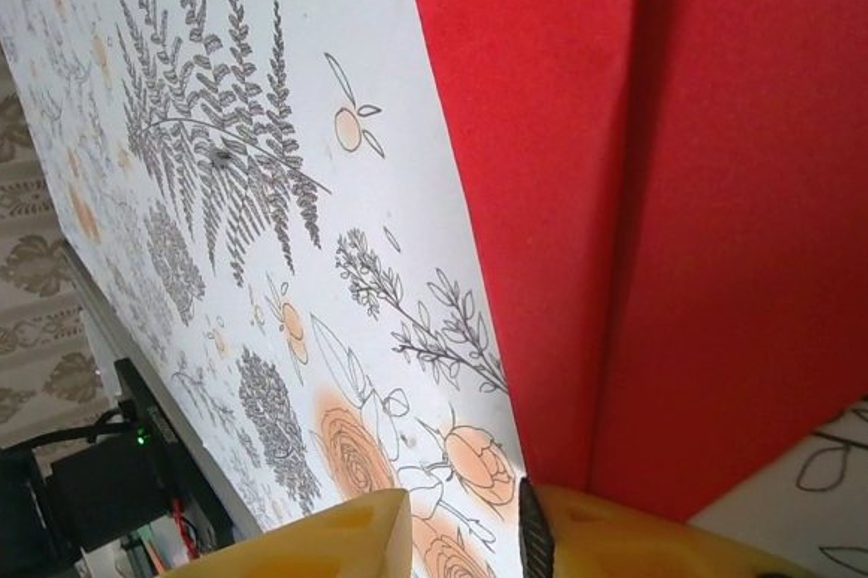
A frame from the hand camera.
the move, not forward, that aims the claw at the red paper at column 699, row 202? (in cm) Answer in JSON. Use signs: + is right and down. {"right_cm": 2.3, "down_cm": -5.5}
